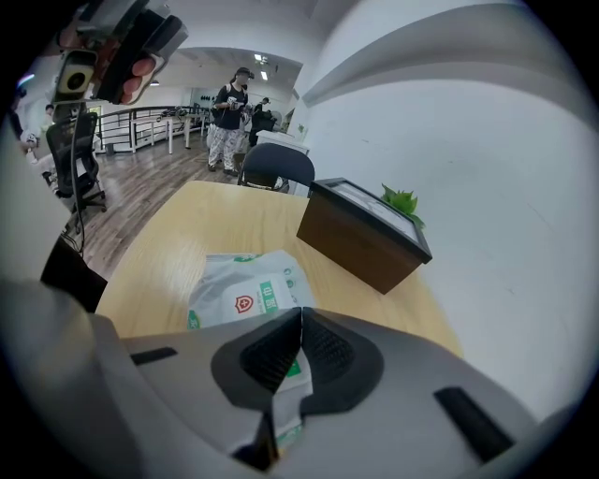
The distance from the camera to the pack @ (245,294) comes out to 121 mm.
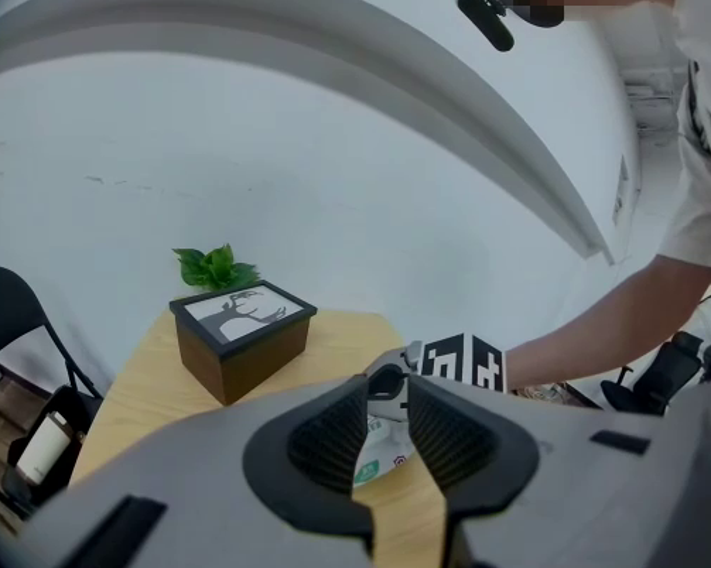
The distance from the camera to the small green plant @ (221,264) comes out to 484 mm.
